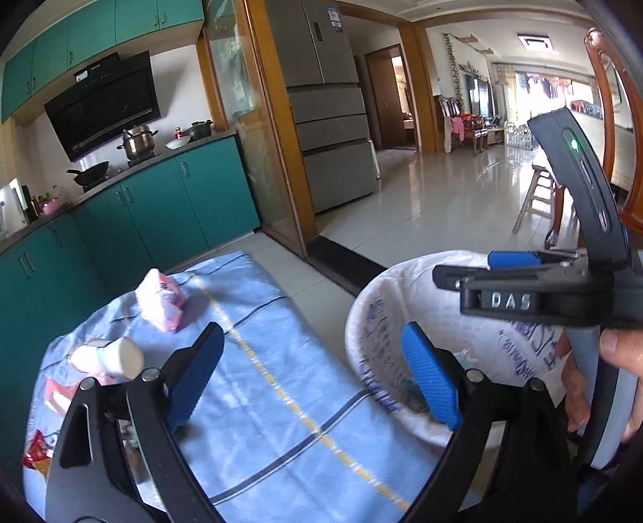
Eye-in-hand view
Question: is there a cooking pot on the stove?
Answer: yes, there's a metal pot on the stove.

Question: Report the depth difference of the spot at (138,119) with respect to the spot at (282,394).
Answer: roughly 120.2 cm

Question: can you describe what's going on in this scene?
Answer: a gripper is held over a cloth-covered surface with a few small items on it, next to a bin with a white liner. behind it is a kitchen with teal cabinets, a stove and a grey fridge. a doorway opens onto another room with a shiny tiled floor and a wooden stool.

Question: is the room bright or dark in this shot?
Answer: bright and well lit

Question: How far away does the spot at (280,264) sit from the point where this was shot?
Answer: roughly 139.6 cm

